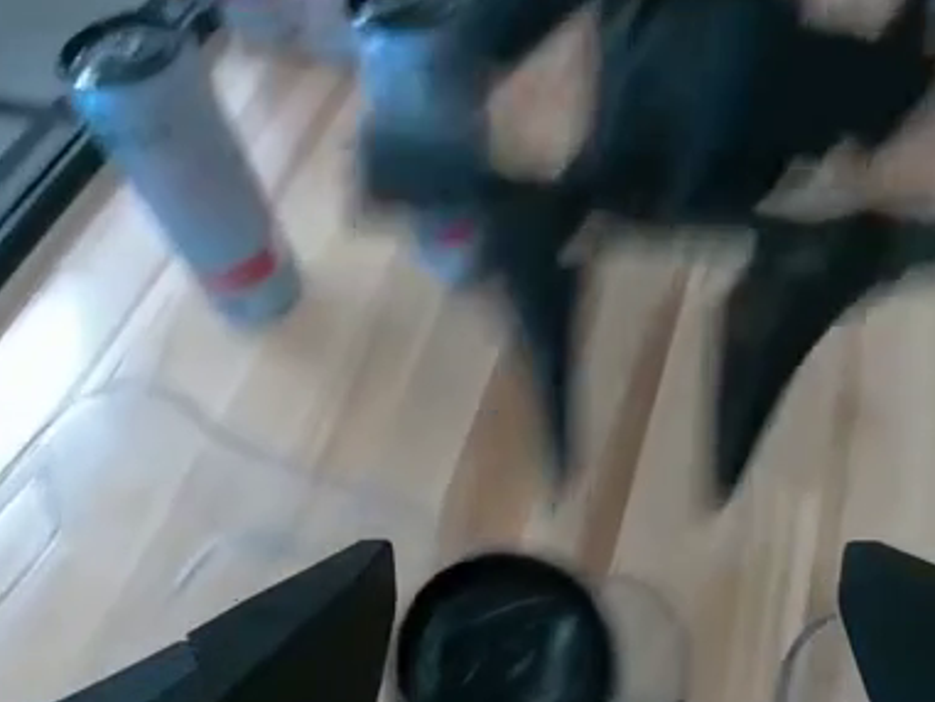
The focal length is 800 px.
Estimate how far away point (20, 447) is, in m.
0.427
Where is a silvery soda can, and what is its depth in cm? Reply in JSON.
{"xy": [136, 69], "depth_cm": 33.5}
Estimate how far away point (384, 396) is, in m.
0.427
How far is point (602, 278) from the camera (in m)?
0.459
